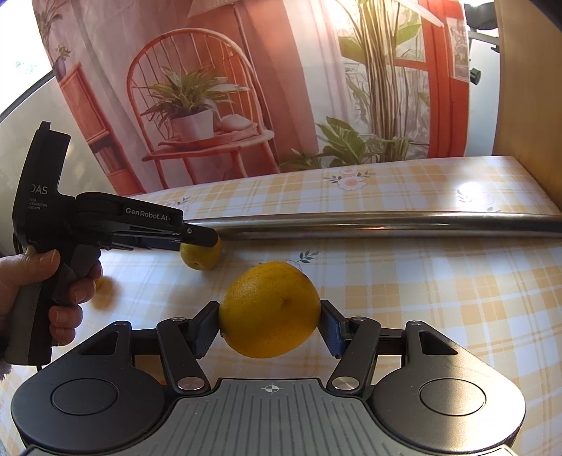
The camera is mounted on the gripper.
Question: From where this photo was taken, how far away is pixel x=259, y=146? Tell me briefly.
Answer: In camera coordinates, pixel x=259, y=146 has a depth of 26.7 inches.

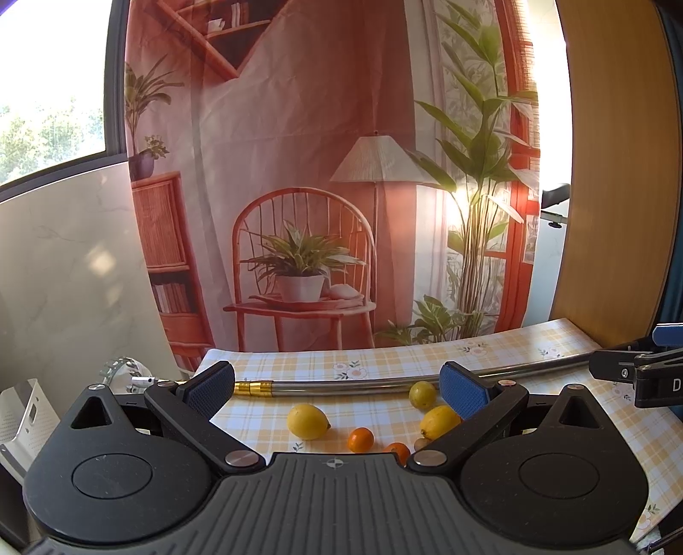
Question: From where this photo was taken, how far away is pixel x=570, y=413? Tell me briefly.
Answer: In camera coordinates, pixel x=570, y=413 has a depth of 3.0 inches.

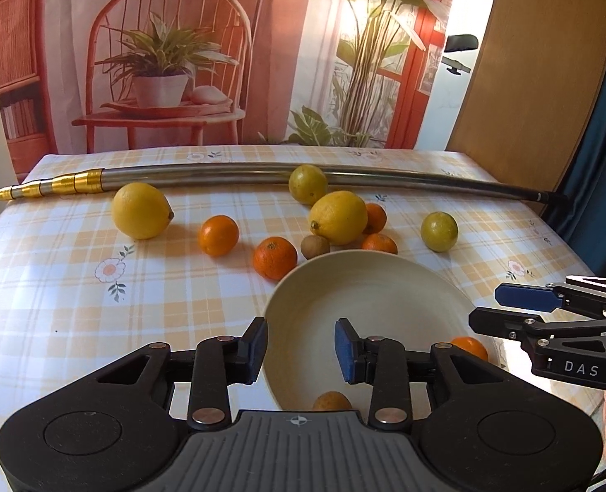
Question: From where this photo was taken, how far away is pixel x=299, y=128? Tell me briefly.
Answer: In camera coordinates, pixel x=299, y=128 has a depth of 31.0 inches.

